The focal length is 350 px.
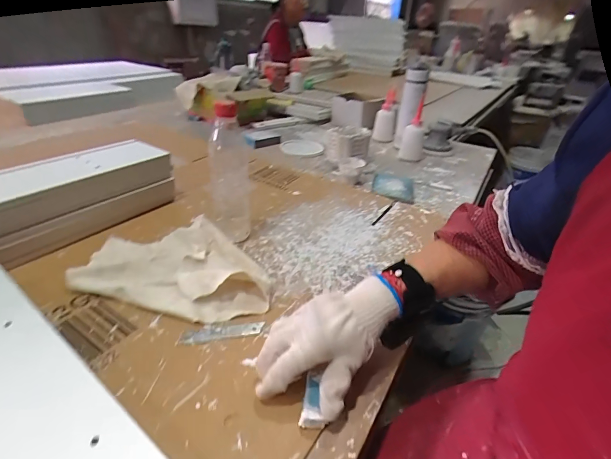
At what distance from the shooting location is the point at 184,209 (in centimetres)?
66.6

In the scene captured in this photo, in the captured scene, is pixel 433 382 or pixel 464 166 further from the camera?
pixel 433 382

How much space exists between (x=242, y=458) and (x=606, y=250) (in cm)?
30.9

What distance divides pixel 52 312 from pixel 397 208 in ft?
1.977

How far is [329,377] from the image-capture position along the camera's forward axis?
1.081ft

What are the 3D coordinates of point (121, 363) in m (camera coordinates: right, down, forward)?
(-0.200, 0.145, 0.377)

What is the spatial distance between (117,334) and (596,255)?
1.481ft

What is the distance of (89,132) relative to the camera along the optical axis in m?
1.087

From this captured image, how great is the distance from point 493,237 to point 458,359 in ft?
3.943

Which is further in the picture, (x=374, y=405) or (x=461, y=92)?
(x=461, y=92)

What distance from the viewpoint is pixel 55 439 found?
0.274 m

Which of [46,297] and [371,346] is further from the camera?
[46,297]

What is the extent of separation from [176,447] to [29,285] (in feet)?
1.139

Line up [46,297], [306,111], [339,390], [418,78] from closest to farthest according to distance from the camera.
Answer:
[339,390] → [46,297] → [418,78] → [306,111]

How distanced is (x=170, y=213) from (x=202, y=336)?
304 mm

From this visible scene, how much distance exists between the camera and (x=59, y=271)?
489 mm

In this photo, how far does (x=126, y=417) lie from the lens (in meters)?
0.291

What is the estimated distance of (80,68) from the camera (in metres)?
1.716

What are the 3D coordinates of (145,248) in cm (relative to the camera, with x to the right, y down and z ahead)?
(-25.0, 2.9, 53.8)

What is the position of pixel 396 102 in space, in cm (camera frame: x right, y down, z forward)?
(31.0, -43.1, 117.1)

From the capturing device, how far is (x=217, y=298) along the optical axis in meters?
0.457

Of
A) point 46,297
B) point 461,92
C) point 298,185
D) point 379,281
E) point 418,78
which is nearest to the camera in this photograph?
point 379,281

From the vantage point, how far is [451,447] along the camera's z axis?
303 mm
